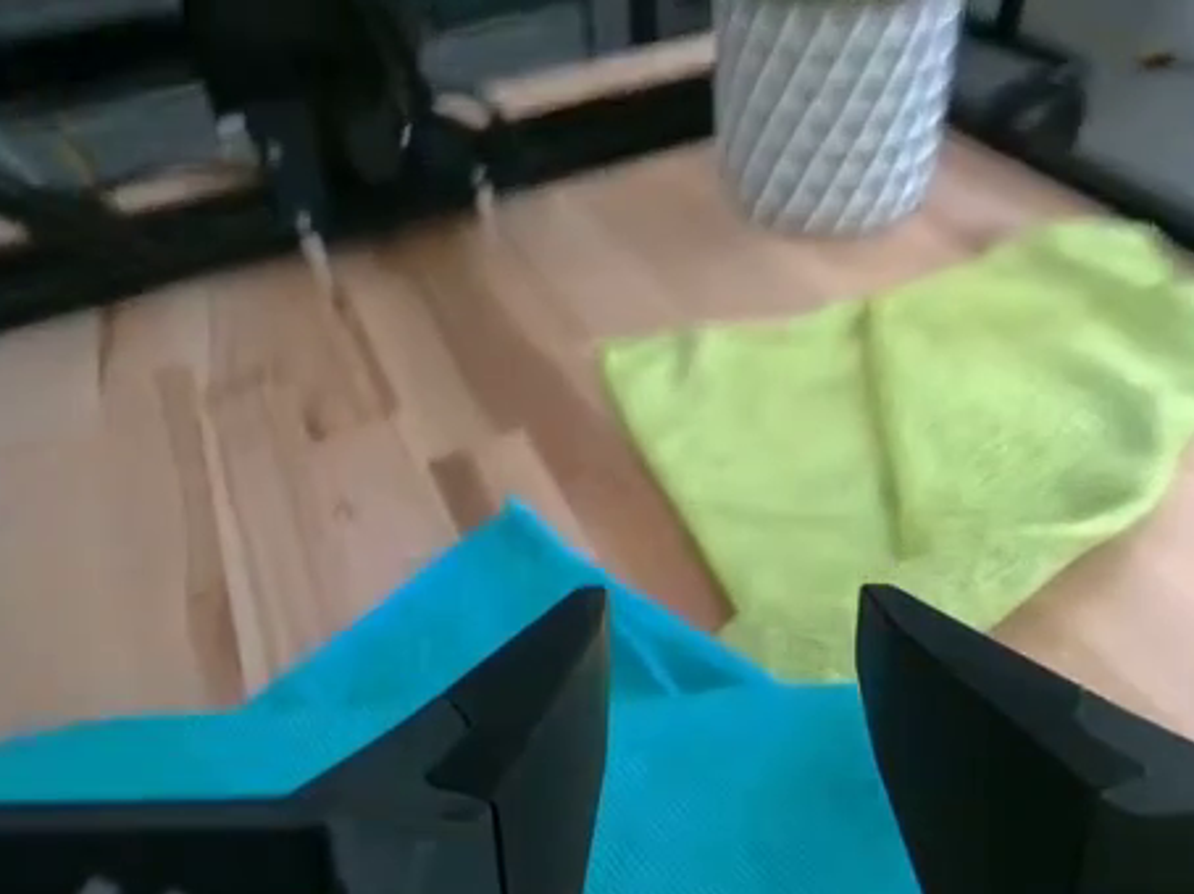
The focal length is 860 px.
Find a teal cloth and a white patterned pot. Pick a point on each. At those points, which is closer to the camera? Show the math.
Teal cloth: pixel (748, 850), depth ≈ 24.4 cm
White patterned pot: pixel (832, 64), depth ≈ 43.1 cm
Depths: 24.4 < 43.1
Closer to the camera: teal cloth
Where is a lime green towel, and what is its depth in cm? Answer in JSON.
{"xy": [913, 437], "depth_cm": 36.3}
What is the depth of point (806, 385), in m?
0.397
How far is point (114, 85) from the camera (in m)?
0.776
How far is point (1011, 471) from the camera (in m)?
0.345
